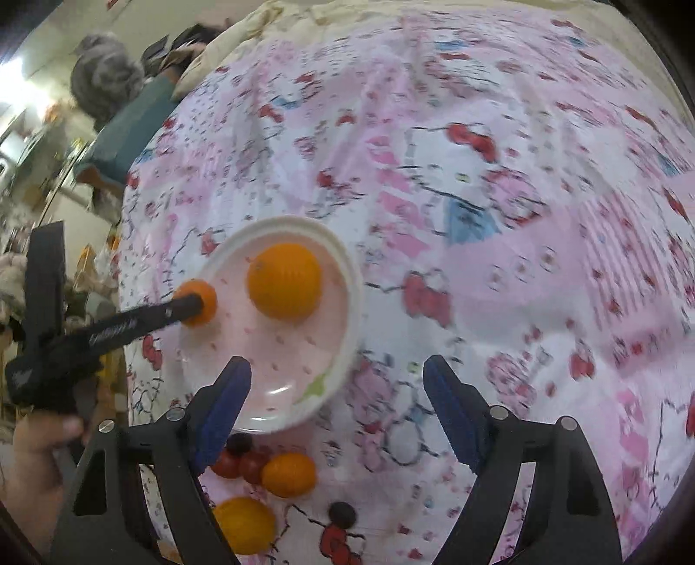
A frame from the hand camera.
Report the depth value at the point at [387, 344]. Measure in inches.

Around 7.2 in.

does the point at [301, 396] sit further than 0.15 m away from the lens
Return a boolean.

true

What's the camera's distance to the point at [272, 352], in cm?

23.1 cm or so.

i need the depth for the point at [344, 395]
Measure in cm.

Its depth is about 18.6 cm.

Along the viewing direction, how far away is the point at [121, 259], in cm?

The camera is 37.6 cm from the point at [121, 259].

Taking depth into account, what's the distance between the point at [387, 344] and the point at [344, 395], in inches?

1.9 in or so.

